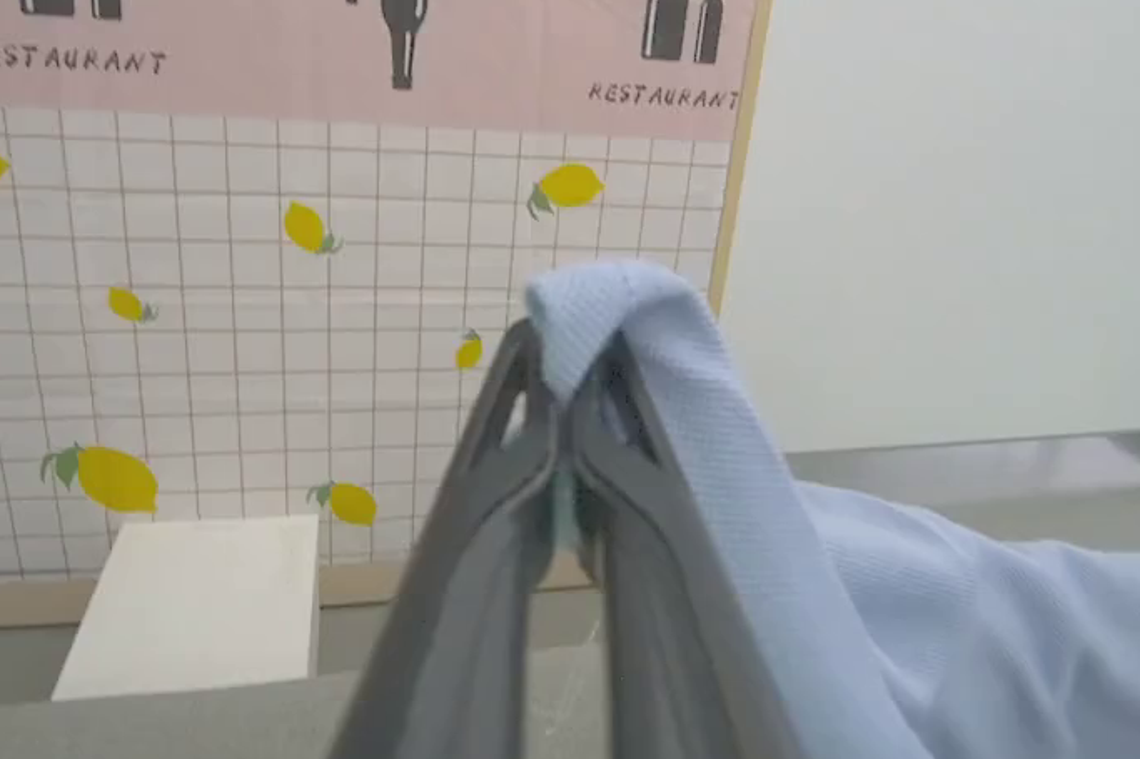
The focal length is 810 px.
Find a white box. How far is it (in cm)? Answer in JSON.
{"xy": [192, 604], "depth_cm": 82.0}
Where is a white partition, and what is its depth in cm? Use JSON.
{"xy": [1050, 129], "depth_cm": 121.0}
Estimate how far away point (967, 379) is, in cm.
135.0
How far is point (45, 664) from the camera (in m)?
0.889
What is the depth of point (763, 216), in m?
1.148
